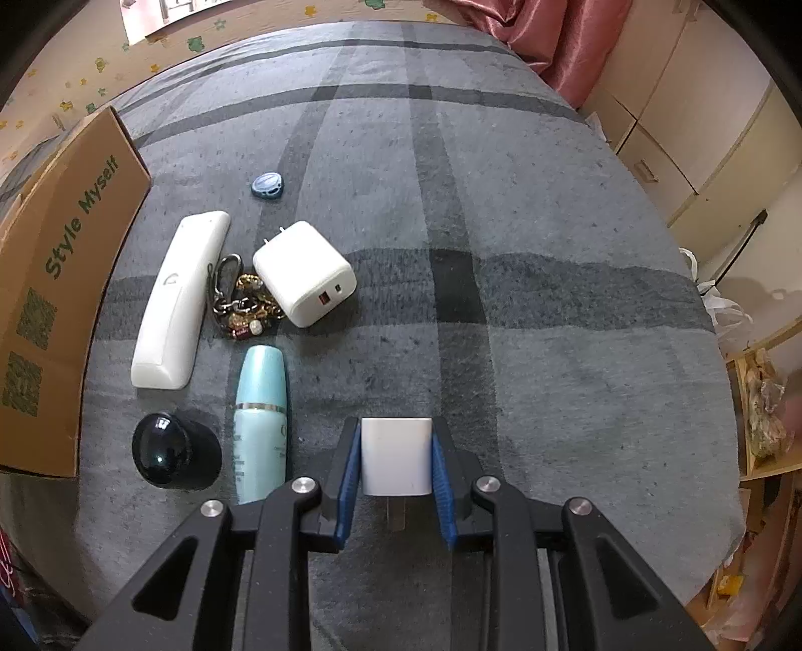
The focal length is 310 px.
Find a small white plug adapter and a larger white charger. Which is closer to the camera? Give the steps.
Small white plug adapter: at (395, 456), depth ~ 10.6 cm
Larger white charger: at (306, 276), depth ~ 15.0 cm
Comparison: 10.6 < 15.0
Answer: small white plug adapter
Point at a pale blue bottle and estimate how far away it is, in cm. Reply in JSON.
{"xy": [261, 420], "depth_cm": 12.5}
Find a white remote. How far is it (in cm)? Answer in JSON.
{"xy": [178, 300], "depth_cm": 15.2}
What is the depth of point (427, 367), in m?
0.15
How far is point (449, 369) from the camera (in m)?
0.15
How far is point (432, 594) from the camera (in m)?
0.11
